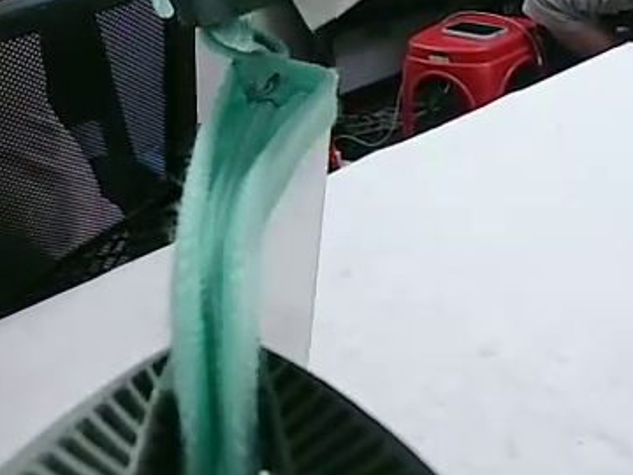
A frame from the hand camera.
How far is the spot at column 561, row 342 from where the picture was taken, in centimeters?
38.8
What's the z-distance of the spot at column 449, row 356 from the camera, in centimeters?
39.5
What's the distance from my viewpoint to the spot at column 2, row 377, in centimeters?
46.1
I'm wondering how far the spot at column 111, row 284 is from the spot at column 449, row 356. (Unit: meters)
0.238
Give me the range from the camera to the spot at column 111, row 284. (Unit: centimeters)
52.0
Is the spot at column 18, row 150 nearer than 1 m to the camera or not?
Yes.
